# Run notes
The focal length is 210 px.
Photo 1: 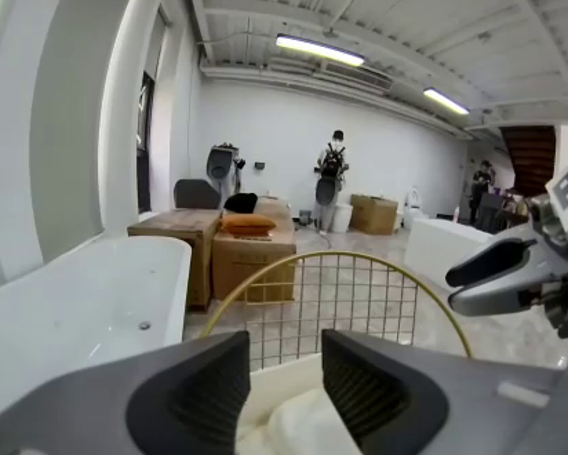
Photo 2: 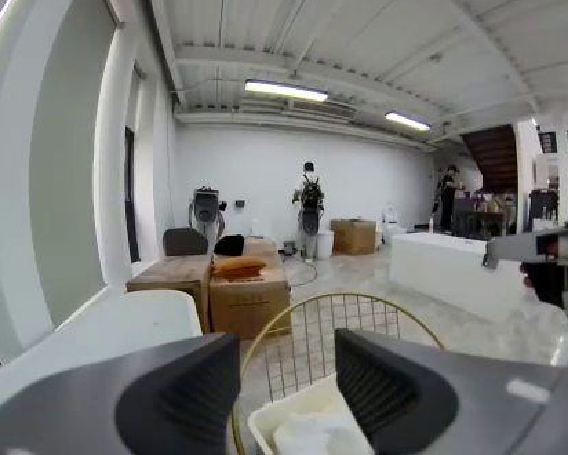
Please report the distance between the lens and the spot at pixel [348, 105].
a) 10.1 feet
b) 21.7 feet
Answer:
a
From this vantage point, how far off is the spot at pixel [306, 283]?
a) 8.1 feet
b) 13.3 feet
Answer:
a
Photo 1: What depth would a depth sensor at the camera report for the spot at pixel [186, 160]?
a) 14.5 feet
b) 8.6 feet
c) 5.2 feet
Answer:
b
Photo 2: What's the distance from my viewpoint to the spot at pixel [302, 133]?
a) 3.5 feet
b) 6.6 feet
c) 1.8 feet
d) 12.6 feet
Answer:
d
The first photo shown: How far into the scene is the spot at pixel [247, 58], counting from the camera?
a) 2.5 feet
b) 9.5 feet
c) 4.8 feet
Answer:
b
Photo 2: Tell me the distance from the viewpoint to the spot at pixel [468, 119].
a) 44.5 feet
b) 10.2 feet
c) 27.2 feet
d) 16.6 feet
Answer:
b
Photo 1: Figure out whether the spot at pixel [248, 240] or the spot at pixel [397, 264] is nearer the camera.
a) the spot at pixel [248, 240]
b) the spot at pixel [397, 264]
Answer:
a
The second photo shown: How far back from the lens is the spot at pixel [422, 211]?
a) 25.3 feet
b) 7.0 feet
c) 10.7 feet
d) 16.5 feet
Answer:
d
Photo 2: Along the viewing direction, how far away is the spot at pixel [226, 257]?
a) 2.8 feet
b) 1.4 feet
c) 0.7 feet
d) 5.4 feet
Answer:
d
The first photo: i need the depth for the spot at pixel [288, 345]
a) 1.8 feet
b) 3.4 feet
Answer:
b
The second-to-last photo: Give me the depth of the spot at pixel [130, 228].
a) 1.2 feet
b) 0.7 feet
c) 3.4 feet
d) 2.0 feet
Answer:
c
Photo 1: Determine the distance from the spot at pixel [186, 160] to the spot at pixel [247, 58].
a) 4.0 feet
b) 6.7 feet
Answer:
b
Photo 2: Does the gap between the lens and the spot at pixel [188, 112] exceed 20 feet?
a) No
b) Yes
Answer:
a
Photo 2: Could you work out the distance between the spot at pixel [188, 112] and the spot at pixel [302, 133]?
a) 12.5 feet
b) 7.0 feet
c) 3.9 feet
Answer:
b
